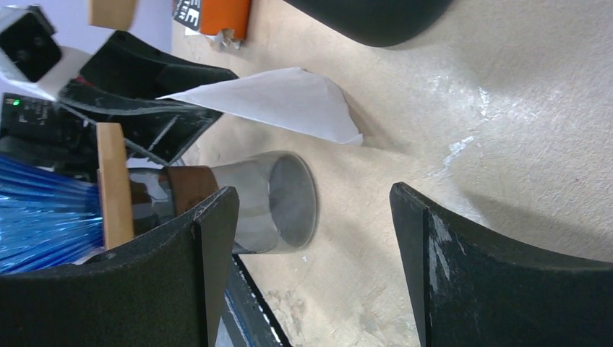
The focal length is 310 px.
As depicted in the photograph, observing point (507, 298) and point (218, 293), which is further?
point (218, 293)

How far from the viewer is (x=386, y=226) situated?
19.2 cm

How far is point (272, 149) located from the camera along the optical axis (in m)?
0.309

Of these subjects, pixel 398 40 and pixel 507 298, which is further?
pixel 398 40

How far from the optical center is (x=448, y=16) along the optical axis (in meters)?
0.151

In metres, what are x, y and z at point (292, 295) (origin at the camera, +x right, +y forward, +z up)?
(-0.019, 0.292, -0.109)

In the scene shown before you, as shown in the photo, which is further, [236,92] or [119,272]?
[236,92]

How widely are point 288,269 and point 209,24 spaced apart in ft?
0.825

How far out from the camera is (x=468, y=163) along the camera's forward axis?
148 millimetres

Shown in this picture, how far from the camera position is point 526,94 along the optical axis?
0.413 feet

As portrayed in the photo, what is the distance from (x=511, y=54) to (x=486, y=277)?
107mm

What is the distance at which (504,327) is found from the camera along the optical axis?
61 millimetres

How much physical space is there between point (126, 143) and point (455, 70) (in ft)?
0.861

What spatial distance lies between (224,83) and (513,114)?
0.153m

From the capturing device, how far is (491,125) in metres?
0.138

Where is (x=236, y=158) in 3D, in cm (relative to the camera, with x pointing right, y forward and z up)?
(-9.5, 39.0, 2.4)

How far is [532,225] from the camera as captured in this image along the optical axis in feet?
0.415

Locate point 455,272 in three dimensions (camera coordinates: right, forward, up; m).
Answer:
(0.037, 0.081, -0.025)

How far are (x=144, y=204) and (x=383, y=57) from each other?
0.166 metres

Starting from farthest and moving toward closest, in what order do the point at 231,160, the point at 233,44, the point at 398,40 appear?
the point at 231,160 → the point at 233,44 → the point at 398,40

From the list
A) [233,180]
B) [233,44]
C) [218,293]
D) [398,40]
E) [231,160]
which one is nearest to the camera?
[218,293]

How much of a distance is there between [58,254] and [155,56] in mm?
186

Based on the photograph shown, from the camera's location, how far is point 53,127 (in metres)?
0.300
